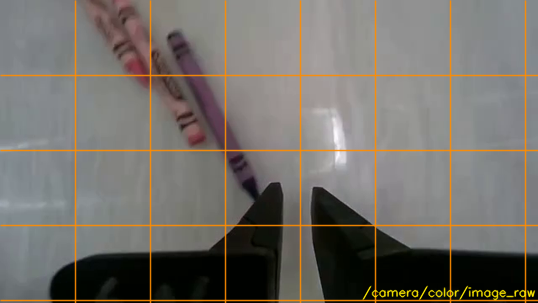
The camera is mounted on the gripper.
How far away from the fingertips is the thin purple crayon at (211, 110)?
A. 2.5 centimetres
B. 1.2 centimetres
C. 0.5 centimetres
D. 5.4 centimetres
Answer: D
